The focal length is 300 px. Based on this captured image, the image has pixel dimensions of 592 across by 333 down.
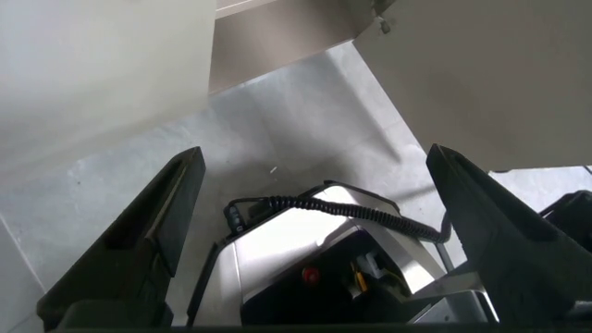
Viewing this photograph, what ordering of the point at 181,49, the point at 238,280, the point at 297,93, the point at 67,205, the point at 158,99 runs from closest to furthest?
1. the point at 181,49
2. the point at 158,99
3. the point at 238,280
4. the point at 67,205
5. the point at 297,93

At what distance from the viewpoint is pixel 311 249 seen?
0.521m

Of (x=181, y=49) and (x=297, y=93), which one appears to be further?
(x=297, y=93)

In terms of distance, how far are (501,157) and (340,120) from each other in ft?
1.212

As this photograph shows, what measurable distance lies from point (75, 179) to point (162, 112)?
1.019ft

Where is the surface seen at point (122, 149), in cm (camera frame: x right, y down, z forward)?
(-36.8, -4.3, 63.3)

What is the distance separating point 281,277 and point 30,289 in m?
0.493

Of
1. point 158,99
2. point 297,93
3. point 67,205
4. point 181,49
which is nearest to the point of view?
point 181,49

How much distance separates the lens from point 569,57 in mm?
387

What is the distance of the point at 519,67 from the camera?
0.440 meters

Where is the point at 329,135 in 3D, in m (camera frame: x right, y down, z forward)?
(0.087, -0.088, 0.782)

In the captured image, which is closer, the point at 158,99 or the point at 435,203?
the point at 158,99

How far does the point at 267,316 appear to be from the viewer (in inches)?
19.29

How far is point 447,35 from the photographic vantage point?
0.499 m

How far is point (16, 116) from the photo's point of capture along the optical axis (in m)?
0.242

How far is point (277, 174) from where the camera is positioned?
74.2 centimetres

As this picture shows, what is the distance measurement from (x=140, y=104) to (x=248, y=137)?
14.04 inches

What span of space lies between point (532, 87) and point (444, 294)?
1.087ft

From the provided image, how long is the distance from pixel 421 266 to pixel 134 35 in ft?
1.886

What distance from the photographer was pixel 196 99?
48.6 cm

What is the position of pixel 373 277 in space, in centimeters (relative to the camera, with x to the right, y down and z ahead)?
(13.5, 18.9, 52.7)

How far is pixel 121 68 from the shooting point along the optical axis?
10.21 inches

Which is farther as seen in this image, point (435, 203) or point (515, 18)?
point (435, 203)
